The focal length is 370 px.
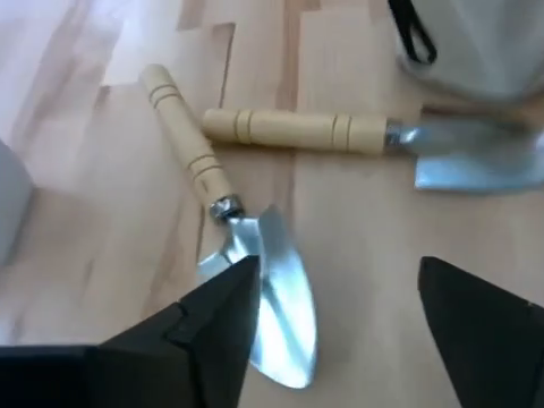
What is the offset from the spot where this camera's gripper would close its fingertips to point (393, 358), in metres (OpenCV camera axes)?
(0.024, 0.037, 0.022)

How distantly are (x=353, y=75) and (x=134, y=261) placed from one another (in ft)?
0.505

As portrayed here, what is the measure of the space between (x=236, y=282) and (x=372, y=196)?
9.9 centimetres

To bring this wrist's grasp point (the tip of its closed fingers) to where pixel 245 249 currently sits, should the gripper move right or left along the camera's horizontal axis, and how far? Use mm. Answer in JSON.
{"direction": "left", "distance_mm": 32}

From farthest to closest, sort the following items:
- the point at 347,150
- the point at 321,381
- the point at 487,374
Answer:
the point at 347,150
the point at 321,381
the point at 487,374

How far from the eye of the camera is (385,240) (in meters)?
0.153

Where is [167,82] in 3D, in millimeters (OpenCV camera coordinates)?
(-60, -71, 220)

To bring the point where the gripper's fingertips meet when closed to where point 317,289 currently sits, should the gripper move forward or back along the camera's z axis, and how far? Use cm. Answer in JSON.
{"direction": "forward", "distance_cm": 4.2}

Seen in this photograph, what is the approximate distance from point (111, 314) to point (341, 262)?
0.337 ft

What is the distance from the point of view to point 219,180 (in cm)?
17.6

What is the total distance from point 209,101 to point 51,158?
0.098 m

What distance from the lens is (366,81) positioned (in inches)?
8.09

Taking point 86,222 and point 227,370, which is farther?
point 86,222

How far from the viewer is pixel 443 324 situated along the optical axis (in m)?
0.086

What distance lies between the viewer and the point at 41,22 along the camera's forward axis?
0.325 metres

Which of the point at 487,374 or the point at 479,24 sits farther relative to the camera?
the point at 479,24

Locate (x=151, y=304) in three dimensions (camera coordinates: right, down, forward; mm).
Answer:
(-52, 44, 164)

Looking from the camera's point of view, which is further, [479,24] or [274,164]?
[274,164]

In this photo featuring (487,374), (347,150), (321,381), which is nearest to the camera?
(487,374)

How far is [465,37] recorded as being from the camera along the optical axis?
0.145m

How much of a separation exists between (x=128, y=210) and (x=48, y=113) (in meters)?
0.111

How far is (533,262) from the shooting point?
13.4 cm

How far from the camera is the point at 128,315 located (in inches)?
6.46

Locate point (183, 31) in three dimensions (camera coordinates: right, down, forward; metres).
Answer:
(-0.064, -0.125, 0.274)

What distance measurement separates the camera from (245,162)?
193mm

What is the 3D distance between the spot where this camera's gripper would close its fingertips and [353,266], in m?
0.045

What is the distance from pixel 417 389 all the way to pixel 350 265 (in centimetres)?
5.2
